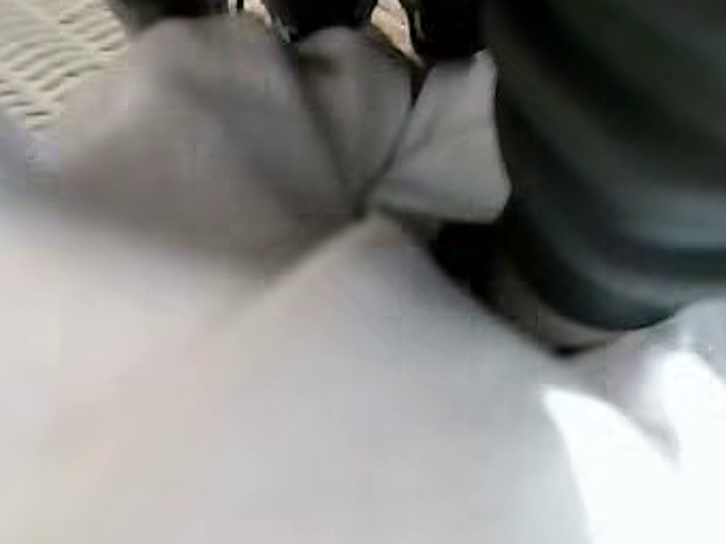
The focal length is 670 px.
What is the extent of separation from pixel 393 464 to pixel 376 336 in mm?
19

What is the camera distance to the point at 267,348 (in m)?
0.087

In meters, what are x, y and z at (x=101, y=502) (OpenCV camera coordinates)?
(-0.031, 0.027, 0.075)

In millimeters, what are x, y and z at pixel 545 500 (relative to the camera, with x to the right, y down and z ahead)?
(22, 28, 79)

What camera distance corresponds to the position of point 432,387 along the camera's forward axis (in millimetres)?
90

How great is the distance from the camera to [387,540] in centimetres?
7.6

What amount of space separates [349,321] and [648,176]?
0.040 m

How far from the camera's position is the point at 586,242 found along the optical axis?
95 millimetres

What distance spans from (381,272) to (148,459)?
1.60 inches

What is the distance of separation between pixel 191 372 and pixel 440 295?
37mm

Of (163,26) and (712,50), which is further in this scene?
(163,26)

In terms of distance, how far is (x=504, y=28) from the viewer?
0.259 feet

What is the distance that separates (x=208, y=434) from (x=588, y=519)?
4.7 centimetres

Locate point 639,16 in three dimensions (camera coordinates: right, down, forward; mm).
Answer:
(25, -23, 67)

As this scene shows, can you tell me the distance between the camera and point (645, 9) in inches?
2.62

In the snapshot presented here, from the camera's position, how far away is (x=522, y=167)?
0.090 meters

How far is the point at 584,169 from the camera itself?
0.084 metres

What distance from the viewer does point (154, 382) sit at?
0.085 m

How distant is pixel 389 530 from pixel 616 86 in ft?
0.178
